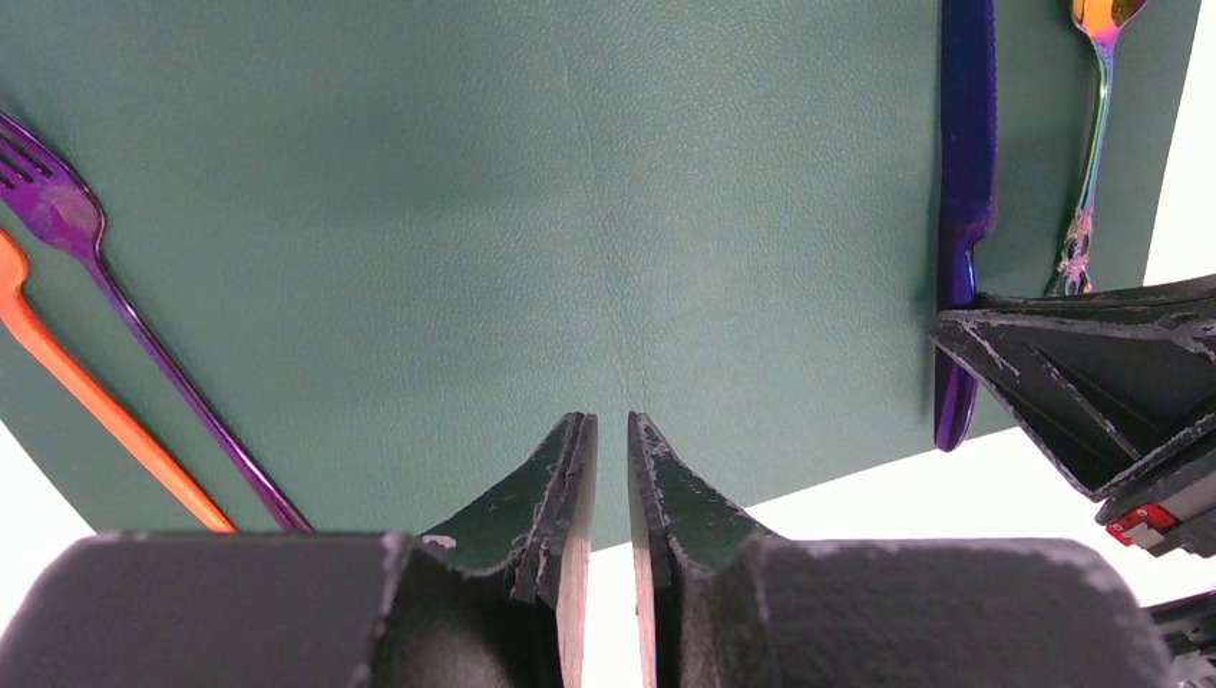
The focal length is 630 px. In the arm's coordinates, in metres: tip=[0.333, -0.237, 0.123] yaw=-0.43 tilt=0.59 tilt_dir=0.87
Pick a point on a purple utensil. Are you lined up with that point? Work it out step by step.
Purple utensil: pixel (48, 197)
Spot straight below the gripper: (570, 322)
Offset right in the image: about -0.165 m
Offset up in the image: about 0.050 m
Image right, in the arm's axes = (cos(yaw), sin(yaw)) = (cos(-0.43), sin(-0.43)) = (0.909, -0.417)
Image up, in the arm's axes = (-sin(yaw), cos(yaw)) = (0.417, 0.909)
Move = offset right * image right + offset up * image up = -0.165 * (0.909, -0.417) + 0.050 * (0.417, 0.909) = (-0.129, 0.114) m
Goal = tip + move = (0.333, -0.237) + (-0.129, 0.114) = (0.204, -0.123) m
Length of the move = sqrt((-0.129)^2 + 0.114^2) = 0.172 m
Lined up (within 0.02 m)? 0.172 >= 0.02, so no
